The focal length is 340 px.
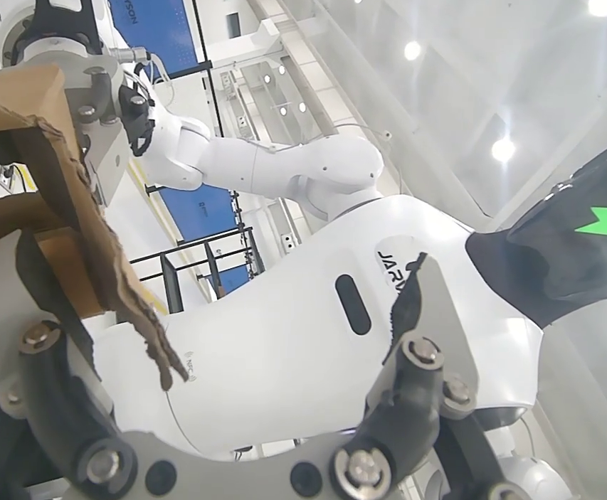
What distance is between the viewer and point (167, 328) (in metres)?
0.482

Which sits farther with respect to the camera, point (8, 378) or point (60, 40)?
point (60, 40)

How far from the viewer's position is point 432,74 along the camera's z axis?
4.433m

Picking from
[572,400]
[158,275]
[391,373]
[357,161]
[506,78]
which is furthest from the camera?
[572,400]

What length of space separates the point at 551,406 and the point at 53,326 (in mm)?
5554

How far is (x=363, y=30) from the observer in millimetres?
4926

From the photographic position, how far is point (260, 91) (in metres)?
6.051

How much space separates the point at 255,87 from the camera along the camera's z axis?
605.0cm

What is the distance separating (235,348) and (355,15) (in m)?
5.797

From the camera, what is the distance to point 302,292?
1.408 ft

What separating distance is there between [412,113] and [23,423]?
213.51 inches

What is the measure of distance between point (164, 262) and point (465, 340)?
2.555 metres

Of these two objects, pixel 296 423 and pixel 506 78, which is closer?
pixel 296 423

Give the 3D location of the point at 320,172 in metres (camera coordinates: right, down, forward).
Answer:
(0.026, -0.119, 0.535)

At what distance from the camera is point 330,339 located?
397 mm

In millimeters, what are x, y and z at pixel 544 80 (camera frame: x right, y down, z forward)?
(2303, -1619, 3521)

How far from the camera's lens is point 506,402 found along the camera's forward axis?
378 mm

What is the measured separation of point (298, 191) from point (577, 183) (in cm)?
35.3

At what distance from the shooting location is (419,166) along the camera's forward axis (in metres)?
5.072

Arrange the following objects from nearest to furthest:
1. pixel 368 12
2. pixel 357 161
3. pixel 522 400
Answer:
pixel 522 400, pixel 357 161, pixel 368 12

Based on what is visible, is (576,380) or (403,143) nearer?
(576,380)

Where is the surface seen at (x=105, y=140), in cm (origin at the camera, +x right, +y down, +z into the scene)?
(-9.3, -5.2, 14.5)

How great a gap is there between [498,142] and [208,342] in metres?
4.554
